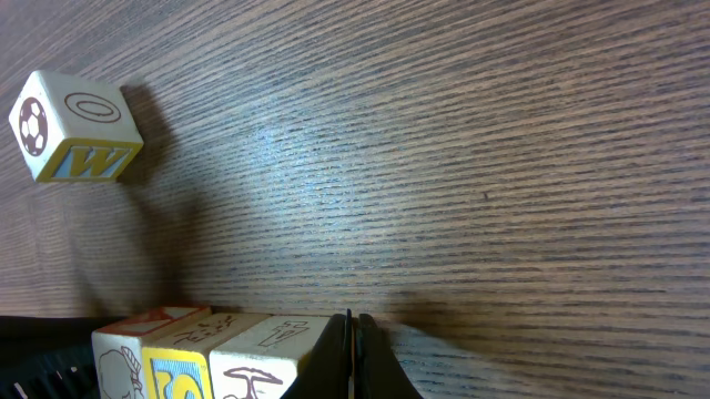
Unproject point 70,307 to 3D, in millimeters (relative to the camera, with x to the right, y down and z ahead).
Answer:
(-150, 58, 189)

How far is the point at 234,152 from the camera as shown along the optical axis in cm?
12.8

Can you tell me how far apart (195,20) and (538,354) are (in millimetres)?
153

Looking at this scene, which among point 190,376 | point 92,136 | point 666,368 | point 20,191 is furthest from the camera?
point 20,191

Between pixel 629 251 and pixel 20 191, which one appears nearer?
pixel 629 251

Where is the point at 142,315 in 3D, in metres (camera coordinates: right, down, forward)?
(-0.080, 0.045, 0.137)

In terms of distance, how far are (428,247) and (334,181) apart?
34mm

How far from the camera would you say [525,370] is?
3.54 inches

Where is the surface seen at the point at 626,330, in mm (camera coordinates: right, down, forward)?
(62, 30, 80)

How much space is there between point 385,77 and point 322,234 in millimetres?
51

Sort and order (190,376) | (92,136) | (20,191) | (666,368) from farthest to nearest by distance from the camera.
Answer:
(20,191)
(92,136)
(190,376)
(666,368)

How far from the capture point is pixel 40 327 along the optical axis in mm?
133

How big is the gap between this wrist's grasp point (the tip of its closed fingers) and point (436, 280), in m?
0.03

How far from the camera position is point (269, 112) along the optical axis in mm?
120

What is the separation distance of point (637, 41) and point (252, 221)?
0.380ft

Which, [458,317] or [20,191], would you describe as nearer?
[458,317]

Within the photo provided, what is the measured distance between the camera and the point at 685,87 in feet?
0.24

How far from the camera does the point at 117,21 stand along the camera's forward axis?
15.3 centimetres

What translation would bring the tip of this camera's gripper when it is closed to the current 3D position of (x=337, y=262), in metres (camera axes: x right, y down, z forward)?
(-0.004, -0.015, 0.017)

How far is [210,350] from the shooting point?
10.0cm

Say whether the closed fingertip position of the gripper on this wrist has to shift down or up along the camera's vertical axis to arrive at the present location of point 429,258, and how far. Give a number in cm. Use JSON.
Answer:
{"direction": "up", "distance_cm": 1.8}

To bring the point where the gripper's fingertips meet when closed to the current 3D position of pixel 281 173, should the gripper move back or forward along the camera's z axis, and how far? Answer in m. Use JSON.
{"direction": "forward", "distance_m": 0.024}

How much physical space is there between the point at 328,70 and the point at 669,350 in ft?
0.35

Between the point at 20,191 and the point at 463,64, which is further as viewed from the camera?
the point at 20,191

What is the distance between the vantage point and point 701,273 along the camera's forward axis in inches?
2.88

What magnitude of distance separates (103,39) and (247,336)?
0.480ft

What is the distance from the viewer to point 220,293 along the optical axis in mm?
137
